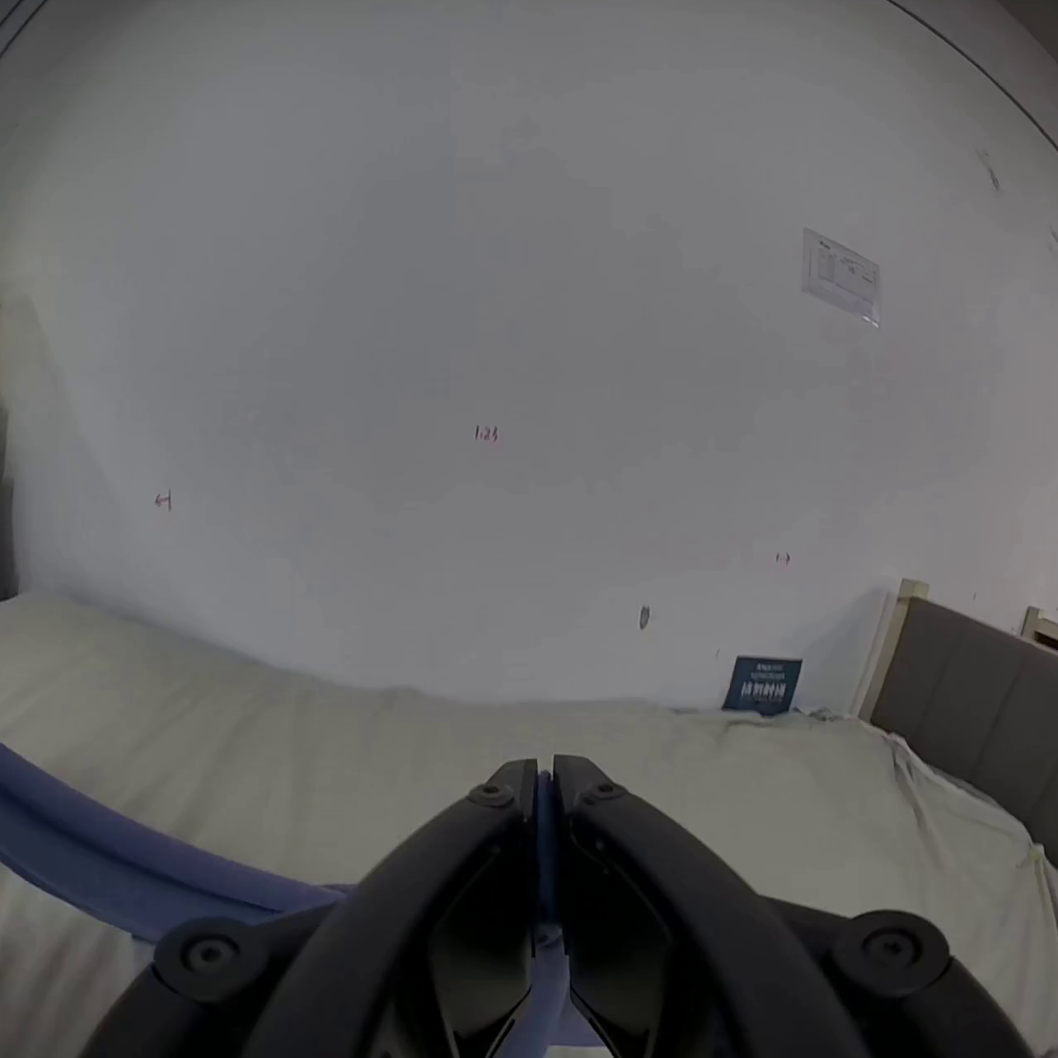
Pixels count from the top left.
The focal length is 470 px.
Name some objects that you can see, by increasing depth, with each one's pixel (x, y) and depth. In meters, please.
white paper sign: [837, 274]; 0.764 m
dark blue book: [766, 686]; 0.923 m

